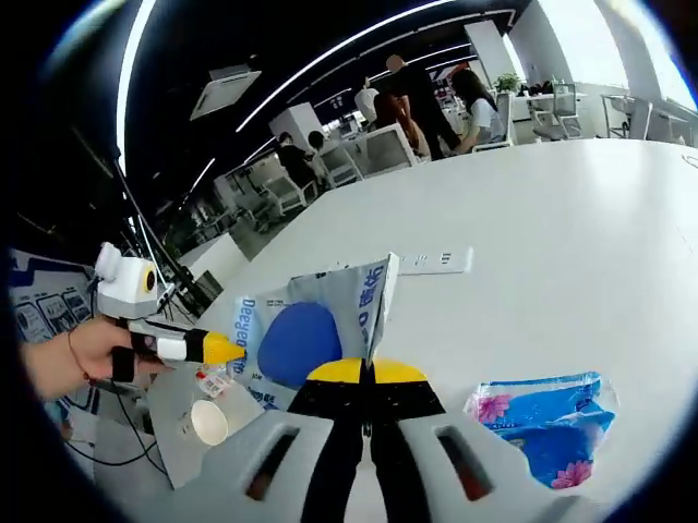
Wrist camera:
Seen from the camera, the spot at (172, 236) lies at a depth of 379 cm.
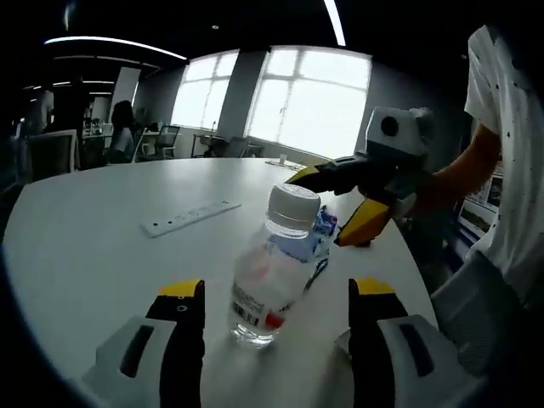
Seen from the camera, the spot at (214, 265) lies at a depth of 26 cm.
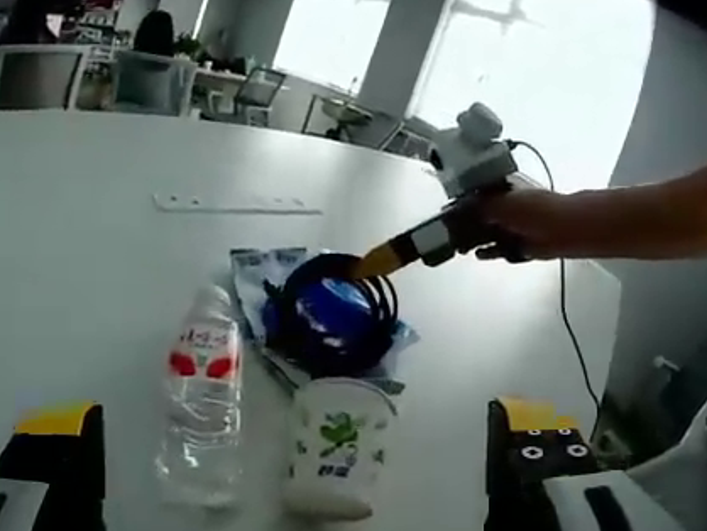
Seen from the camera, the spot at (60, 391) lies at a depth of 18 cm.
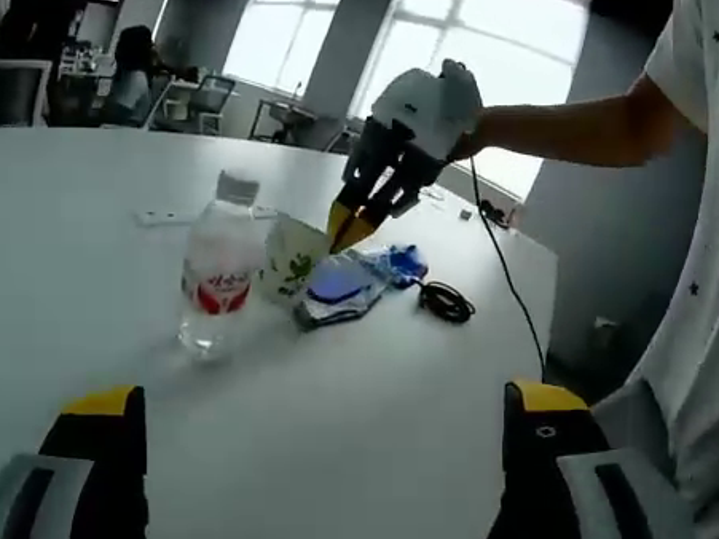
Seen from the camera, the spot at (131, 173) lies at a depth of 54 cm.
